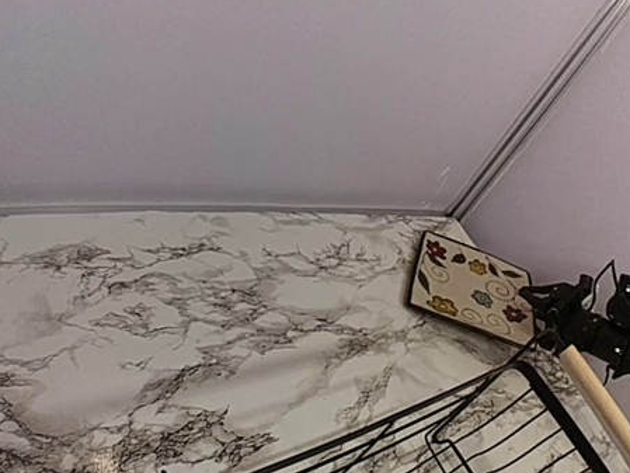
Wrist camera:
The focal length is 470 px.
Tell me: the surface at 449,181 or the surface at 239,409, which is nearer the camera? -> the surface at 239,409
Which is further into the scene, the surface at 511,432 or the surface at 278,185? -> the surface at 278,185
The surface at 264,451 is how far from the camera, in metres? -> 0.421 metres
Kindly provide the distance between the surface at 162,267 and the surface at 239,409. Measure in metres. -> 0.189 metres
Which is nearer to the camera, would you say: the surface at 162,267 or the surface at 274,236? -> the surface at 162,267
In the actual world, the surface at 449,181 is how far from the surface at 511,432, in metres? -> 0.490 metres
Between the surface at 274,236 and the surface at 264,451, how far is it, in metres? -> 0.311 metres
